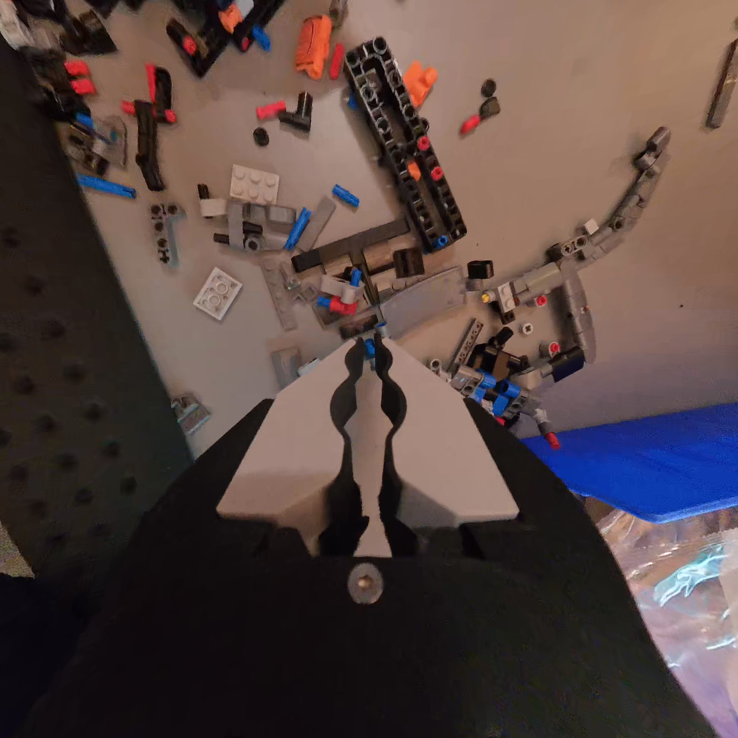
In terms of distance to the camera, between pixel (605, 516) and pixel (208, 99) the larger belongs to pixel (605, 516).
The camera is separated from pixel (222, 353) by 0.18 m.
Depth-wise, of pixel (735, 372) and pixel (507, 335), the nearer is pixel (507, 335).
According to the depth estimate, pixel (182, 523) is 0.06 m from the camera.
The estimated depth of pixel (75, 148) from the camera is 0.15 m.
